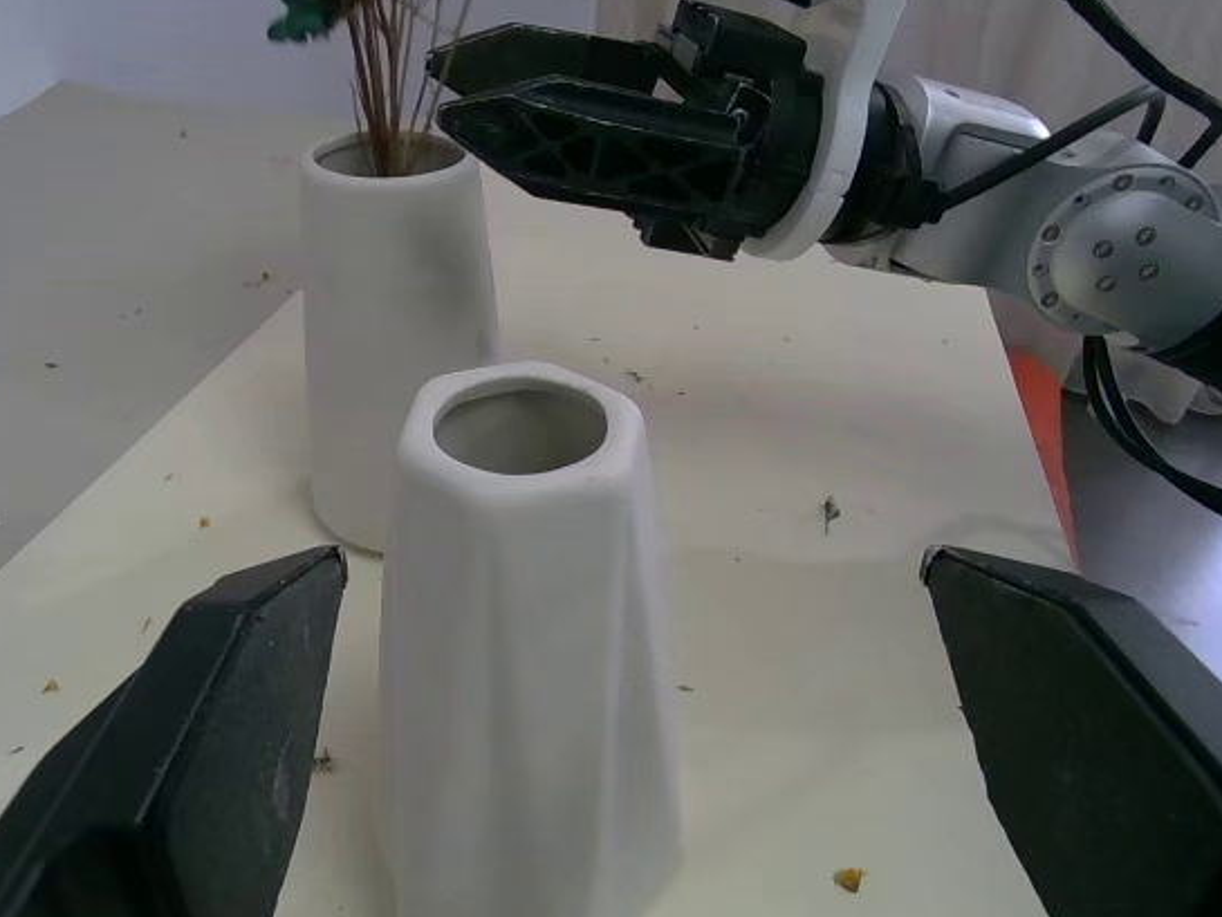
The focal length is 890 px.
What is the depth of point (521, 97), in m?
0.207
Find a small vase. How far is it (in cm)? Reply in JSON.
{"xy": [400, 306], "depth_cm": 27.2}
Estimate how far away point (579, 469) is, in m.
0.141
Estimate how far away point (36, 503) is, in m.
0.351
